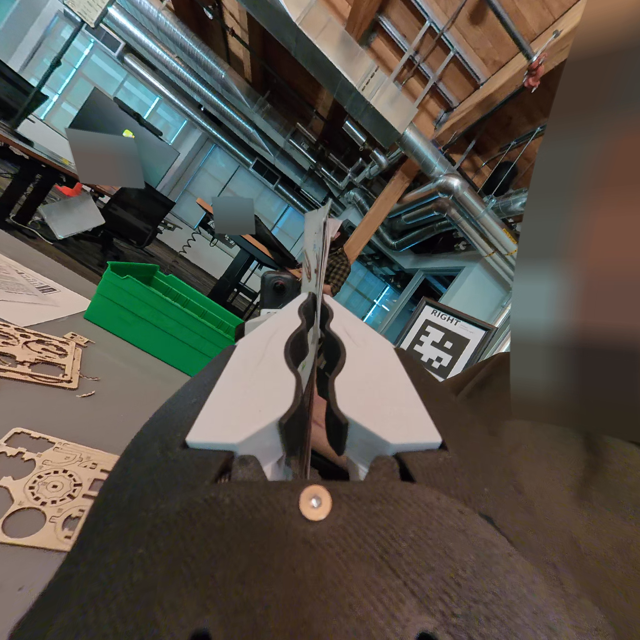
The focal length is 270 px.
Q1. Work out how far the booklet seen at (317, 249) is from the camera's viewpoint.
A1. about 13.4 cm

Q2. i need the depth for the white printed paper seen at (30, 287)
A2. about 41.8 cm

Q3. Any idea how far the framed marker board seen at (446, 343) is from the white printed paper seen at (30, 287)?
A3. about 98.1 cm

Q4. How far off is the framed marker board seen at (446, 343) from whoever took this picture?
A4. about 87.0 cm

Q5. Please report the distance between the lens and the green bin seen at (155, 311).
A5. about 44.9 cm

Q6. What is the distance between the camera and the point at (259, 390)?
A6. about 7.8 cm

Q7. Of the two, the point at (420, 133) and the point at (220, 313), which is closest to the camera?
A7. the point at (220, 313)

